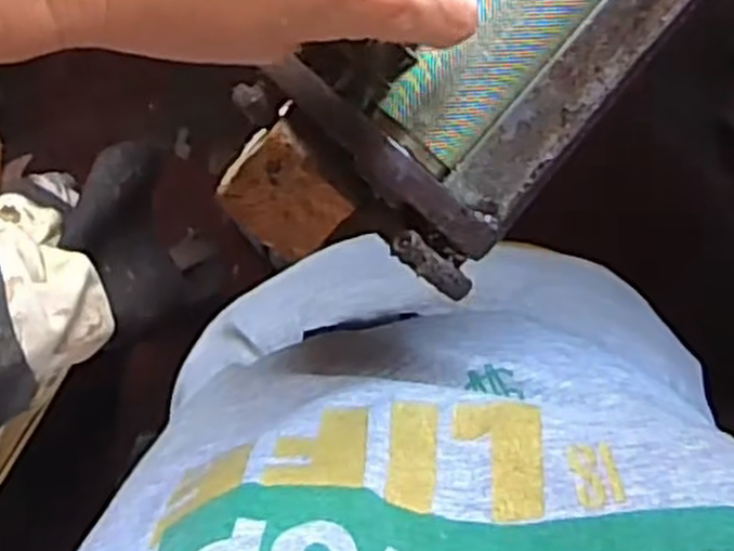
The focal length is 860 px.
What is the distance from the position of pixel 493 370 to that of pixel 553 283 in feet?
0.504

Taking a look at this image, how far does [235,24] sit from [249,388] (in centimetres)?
17.7

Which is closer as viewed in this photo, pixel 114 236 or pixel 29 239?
pixel 29 239

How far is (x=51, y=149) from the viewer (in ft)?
3.650

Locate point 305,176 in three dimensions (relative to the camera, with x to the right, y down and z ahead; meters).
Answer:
(-0.022, -0.035, 0.309)

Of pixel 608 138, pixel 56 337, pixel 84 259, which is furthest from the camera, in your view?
pixel 608 138

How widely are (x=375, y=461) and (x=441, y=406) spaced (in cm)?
4.0

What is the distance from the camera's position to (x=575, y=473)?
0.277 m

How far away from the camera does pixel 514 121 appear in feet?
0.964

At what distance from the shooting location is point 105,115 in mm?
1128

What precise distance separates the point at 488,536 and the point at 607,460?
4.6cm

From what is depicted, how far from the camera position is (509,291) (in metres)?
0.445

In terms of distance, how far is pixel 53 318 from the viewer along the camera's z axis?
585 mm

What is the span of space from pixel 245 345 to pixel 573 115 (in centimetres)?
22.3

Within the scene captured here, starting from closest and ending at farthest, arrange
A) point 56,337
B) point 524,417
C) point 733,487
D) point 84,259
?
point 733,487
point 524,417
point 56,337
point 84,259

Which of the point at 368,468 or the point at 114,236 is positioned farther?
the point at 114,236

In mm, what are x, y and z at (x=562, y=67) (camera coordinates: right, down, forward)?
(67, -72, 291)

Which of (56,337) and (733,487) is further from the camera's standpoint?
(56,337)

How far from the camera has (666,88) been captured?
1.130m

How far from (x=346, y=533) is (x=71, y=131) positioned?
0.978 metres

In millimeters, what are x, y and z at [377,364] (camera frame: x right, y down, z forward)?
(4, 36, 352)

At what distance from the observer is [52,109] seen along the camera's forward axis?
1.103 metres

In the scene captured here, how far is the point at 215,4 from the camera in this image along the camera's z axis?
202 mm
